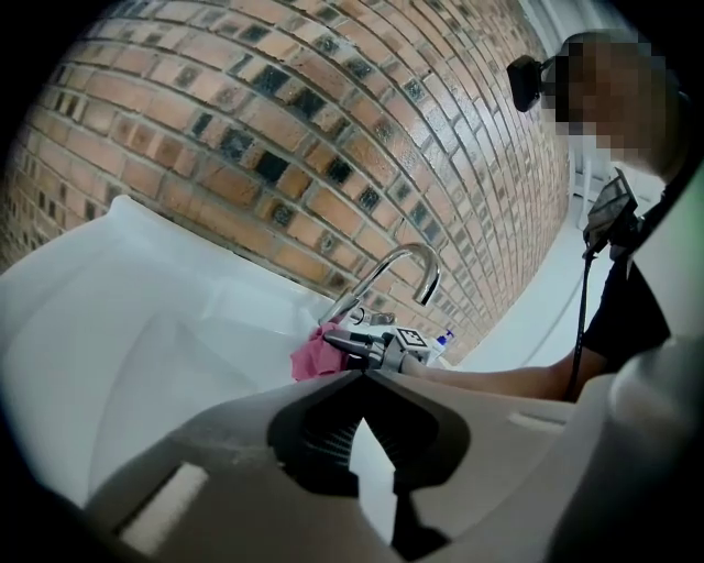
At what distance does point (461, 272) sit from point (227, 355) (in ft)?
2.217

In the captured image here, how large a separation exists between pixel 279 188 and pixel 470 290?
0.746 m

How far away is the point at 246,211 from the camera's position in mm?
246

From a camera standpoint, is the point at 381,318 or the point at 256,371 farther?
the point at 381,318

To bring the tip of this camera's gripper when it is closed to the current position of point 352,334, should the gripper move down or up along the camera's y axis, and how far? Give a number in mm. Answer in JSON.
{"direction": "down", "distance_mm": 37}

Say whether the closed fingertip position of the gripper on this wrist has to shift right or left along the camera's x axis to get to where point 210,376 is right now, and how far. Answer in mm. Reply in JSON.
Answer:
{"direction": "left", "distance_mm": 207}

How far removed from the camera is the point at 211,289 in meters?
0.224

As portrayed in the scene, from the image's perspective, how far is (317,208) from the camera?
0.941ft

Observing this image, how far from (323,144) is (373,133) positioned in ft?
0.310

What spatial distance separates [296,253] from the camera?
318 mm

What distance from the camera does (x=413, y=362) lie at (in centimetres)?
24.8

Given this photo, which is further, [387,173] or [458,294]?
[458,294]

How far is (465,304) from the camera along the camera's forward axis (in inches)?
26.35

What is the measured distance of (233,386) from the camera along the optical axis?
0.601 ft

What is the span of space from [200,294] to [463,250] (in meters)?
0.668

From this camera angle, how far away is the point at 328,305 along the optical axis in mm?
387

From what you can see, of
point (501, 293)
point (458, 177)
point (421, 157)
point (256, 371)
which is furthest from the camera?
point (501, 293)

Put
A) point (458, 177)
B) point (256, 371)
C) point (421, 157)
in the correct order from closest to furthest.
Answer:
point (256, 371) → point (421, 157) → point (458, 177)

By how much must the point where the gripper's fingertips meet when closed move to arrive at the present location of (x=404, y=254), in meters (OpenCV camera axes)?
(0.077, -0.105, 0.175)

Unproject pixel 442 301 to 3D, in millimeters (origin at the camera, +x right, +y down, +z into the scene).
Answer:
(330, 68, 588)

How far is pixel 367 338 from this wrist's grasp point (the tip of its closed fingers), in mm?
178

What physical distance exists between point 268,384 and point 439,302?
22.97 inches

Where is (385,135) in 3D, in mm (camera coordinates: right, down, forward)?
(56, -278, 248)

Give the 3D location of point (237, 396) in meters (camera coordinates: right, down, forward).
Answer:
(-0.168, 0.159, 0.179)

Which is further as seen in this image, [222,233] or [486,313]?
[486,313]

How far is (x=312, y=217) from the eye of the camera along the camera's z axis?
0.293 m

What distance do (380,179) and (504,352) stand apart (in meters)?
1.435
